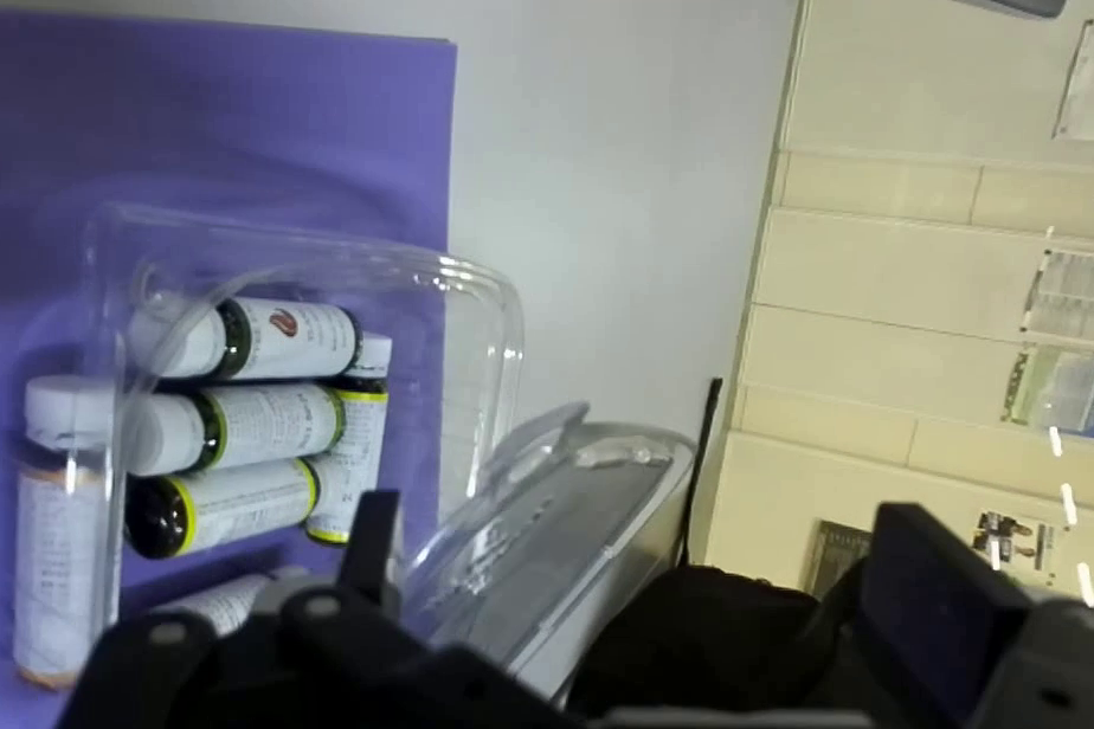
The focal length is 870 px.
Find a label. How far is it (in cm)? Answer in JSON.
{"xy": [302, 329], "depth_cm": 26.3}
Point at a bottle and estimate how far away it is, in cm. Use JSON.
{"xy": [213, 427], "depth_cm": 24.0}
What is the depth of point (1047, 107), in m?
3.514
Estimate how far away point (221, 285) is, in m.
0.248
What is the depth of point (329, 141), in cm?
29.3
